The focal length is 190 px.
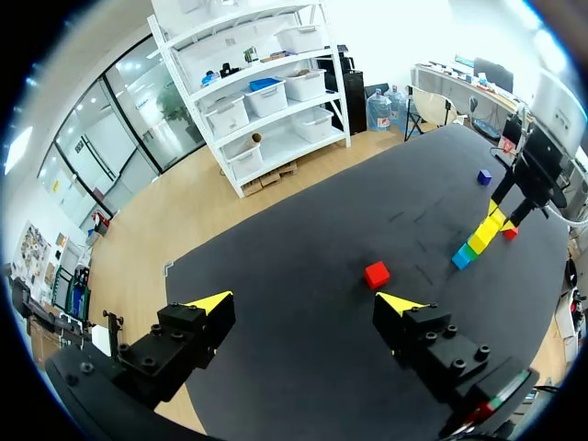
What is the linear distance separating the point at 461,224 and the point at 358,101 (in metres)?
1.704

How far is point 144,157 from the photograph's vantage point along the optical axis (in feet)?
6.646

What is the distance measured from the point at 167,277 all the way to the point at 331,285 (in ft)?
1.284

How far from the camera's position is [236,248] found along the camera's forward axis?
394mm

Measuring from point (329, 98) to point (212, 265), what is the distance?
4.797 ft

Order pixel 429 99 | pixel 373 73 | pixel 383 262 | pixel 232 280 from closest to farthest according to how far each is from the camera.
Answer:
pixel 383 262
pixel 232 280
pixel 429 99
pixel 373 73

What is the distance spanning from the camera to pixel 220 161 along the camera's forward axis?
128.4 cm

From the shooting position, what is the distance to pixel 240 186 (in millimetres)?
1521

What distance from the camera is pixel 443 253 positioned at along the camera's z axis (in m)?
0.288

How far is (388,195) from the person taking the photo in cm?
39.4

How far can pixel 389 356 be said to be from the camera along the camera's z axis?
21.7 centimetres

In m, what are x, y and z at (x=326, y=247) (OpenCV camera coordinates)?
(0.044, 0.042, 0.352)

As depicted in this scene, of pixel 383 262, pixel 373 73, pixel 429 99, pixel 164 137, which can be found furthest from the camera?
pixel 164 137

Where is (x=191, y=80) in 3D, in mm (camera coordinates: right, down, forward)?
(-895, -1159, 1035)

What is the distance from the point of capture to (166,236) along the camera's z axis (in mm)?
1513

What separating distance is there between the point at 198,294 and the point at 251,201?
4.098 feet

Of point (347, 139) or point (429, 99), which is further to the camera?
point (347, 139)

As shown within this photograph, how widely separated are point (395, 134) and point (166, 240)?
251.9 cm

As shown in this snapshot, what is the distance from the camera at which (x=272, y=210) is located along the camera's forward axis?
1.425ft

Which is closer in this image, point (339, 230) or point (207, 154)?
point (339, 230)

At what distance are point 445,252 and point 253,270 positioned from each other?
369 mm

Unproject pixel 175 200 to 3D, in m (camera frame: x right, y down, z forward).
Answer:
(-1.432, -0.266, 1.819)

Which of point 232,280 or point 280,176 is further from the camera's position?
point 280,176
